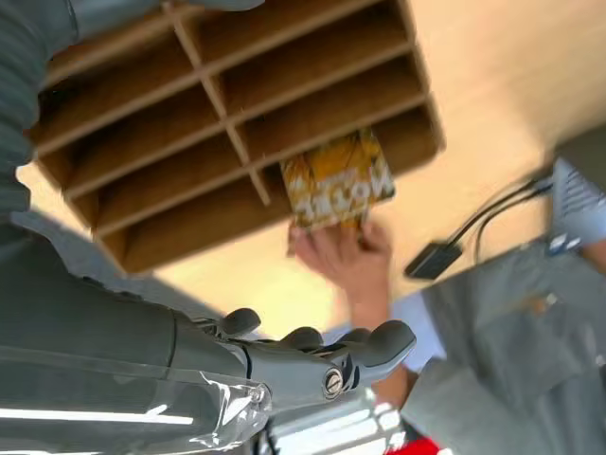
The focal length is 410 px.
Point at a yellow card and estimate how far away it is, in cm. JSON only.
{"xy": [338, 179], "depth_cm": 22.6}
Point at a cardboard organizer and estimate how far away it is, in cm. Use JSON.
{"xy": [234, 114], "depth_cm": 21.1}
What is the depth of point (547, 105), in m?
0.394
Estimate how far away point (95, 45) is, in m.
0.189
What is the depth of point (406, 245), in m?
0.545
